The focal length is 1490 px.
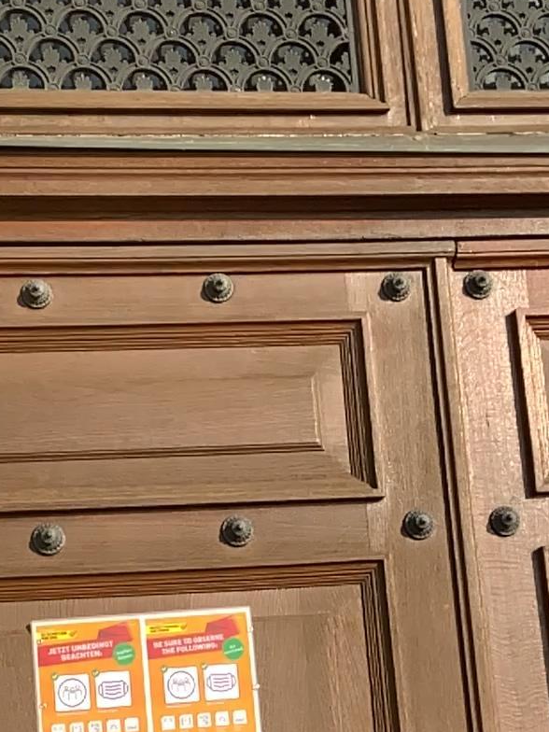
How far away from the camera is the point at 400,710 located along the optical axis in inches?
111

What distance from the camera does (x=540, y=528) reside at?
2.99 meters

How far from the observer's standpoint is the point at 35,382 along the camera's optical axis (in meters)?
2.91

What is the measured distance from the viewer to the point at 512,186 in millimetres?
3135

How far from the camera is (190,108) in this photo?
308 centimetres

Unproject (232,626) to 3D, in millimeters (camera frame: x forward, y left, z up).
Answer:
(2818, 81, -499)

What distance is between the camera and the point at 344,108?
3.17 meters

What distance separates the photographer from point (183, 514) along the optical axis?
2.87m

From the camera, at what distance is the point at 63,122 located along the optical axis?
2995 mm

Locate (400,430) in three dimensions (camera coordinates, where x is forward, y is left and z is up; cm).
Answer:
(298, -25, -13)

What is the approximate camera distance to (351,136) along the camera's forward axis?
312 cm
